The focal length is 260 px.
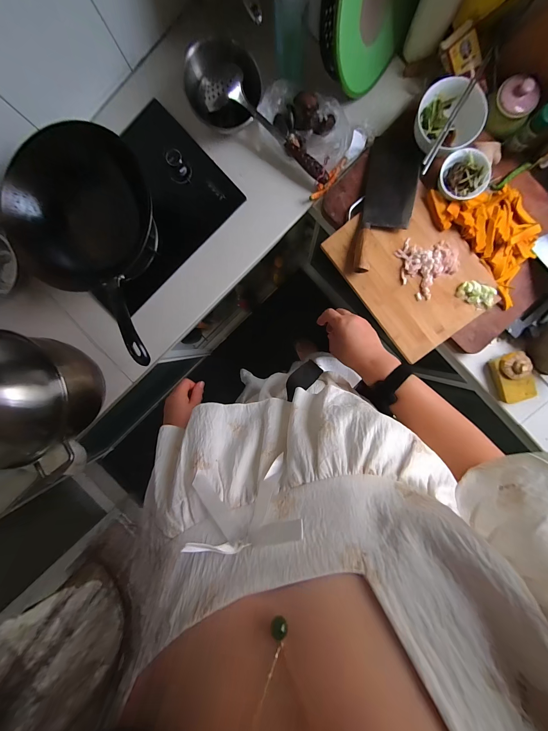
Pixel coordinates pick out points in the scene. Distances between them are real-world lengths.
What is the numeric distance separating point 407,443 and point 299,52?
76.1 centimetres

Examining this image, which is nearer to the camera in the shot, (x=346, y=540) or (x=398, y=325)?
(x=346, y=540)

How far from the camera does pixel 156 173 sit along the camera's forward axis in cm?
58.5

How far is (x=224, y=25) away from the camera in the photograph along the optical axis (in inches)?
20.99

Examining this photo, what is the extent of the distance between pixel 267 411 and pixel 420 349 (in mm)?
449

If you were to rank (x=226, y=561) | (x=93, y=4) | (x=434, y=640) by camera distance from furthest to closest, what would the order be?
(x=93, y=4) → (x=226, y=561) → (x=434, y=640)

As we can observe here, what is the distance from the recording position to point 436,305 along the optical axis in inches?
22.99

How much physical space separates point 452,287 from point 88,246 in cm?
79.1

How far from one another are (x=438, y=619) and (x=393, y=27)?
0.931 metres

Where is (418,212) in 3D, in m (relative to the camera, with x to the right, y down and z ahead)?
(0.311, -0.329, 0.568)

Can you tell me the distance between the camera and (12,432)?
1.579 feet

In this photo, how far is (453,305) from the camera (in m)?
0.581

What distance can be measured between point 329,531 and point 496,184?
0.776 m

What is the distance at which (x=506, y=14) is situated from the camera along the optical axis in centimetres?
51.1

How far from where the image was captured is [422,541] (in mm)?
159

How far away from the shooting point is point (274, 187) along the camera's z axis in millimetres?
623

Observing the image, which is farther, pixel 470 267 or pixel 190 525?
pixel 470 267

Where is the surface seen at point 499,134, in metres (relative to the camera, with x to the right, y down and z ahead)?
(0.477, -0.489, 0.560)

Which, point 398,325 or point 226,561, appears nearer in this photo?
point 226,561

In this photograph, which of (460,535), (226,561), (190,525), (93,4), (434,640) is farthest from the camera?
(93,4)

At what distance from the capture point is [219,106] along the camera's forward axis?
56.2cm

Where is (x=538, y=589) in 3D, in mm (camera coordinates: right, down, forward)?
(125, 106, 125)

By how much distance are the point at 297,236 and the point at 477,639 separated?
1238 millimetres
